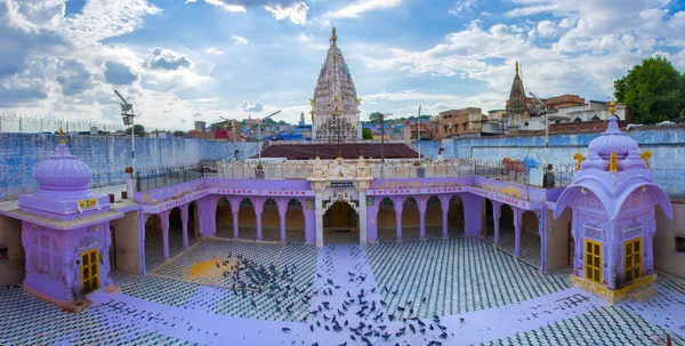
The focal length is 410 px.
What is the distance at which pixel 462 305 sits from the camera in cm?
1134

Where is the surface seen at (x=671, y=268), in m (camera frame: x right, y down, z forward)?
(10.05, 2.93, 12.52)

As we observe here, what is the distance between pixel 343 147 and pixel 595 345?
2435cm

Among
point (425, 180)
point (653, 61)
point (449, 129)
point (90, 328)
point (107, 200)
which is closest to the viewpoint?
point (90, 328)

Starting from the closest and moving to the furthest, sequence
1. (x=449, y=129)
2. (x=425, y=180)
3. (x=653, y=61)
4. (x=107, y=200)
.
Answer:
1. (x=107, y=200)
2. (x=425, y=180)
3. (x=653, y=61)
4. (x=449, y=129)

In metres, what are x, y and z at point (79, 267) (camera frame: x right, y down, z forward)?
(-7.32, 2.63, 11.41)

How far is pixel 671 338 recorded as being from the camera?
361 inches

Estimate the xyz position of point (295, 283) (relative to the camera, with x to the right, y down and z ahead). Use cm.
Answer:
(-153, 357, 1324)

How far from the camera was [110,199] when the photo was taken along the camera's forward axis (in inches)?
500

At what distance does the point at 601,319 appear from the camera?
33.5ft

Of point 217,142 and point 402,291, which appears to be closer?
point 402,291

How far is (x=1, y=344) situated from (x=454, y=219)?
18139mm

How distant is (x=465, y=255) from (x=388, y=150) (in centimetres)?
1535

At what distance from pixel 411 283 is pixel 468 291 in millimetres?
1762

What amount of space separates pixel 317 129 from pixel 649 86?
2701cm

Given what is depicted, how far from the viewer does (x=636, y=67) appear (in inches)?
1205

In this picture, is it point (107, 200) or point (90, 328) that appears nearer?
point (90, 328)

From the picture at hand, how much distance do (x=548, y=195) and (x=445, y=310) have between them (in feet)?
17.9

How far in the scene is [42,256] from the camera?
11602 millimetres

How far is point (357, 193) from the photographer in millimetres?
17859

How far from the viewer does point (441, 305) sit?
37.3 feet

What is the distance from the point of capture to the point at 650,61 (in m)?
29.8
